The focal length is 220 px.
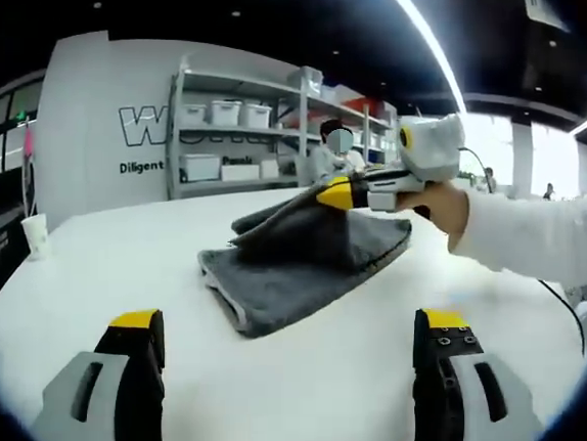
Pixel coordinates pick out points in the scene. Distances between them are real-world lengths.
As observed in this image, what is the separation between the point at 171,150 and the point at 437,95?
18.244 ft

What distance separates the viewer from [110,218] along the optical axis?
1.699 ft

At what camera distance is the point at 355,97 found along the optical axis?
420.8cm

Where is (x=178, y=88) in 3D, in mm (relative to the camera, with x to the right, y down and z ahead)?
(-1030, -1190, 1487)

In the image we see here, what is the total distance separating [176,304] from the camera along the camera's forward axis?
199 mm

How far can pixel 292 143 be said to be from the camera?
3.186 meters

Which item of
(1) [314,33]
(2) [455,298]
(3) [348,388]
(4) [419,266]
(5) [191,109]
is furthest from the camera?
(1) [314,33]

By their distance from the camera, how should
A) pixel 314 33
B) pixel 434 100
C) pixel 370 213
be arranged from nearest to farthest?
pixel 370 213 → pixel 314 33 → pixel 434 100

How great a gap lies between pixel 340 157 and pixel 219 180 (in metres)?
1.230

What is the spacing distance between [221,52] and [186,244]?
3.013 meters

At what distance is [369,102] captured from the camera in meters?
4.513

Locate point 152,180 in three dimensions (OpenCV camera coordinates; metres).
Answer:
(-1.590, -0.449, 2.058)

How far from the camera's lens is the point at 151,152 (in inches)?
77.72

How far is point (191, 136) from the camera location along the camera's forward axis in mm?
2247

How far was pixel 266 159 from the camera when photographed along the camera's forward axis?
2988 millimetres

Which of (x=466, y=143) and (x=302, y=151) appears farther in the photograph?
(x=302, y=151)

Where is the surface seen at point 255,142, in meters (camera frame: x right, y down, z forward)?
(-0.525, -1.072, 2.831)

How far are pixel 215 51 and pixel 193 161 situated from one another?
1.650 meters

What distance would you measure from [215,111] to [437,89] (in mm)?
4706

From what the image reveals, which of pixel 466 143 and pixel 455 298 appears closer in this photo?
pixel 466 143

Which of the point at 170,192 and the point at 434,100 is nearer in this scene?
the point at 170,192

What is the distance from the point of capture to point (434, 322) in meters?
0.077

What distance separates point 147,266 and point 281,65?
11.743 ft
